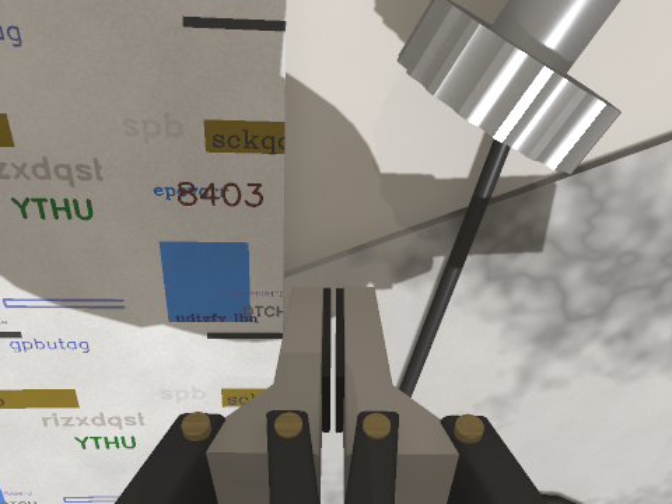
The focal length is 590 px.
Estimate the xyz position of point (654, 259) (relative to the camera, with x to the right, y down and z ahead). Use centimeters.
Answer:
(8.1, 0.2, 15.0)

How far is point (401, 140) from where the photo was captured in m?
0.132

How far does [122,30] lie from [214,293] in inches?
2.52

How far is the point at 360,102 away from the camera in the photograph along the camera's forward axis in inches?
4.97

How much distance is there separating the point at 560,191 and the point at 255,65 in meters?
0.075

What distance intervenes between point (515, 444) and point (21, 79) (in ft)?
0.548

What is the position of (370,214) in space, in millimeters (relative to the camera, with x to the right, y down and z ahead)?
(8, -9, 141)

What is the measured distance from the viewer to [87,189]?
130 millimetres

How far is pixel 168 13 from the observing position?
0.111 m

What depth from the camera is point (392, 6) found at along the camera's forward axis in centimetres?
11.6

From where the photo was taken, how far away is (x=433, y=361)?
164mm

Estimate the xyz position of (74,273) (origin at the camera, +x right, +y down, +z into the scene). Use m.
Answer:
(-0.063, 0.005, 0.141)

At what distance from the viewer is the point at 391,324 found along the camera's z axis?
15.6 centimetres

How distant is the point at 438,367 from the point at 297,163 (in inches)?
2.85

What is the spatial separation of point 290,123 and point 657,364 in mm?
127

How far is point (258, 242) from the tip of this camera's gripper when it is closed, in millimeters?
26

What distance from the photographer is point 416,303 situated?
153 millimetres

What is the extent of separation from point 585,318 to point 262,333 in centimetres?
8.7

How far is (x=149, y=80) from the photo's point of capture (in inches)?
4.64
